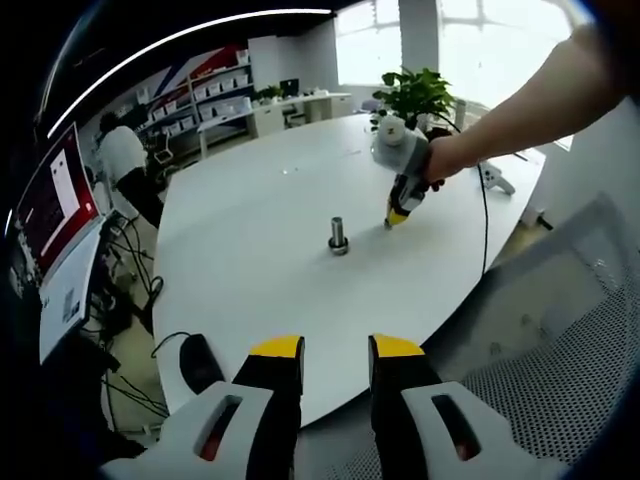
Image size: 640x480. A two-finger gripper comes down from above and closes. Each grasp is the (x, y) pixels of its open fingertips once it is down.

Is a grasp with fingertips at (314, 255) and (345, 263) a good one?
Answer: No

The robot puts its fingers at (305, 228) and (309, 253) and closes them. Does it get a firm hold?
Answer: No

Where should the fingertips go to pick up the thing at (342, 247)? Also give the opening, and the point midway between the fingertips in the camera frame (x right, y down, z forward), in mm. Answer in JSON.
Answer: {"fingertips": [[320, 235], [355, 235]], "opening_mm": 59, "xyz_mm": [8, -14, 358]}

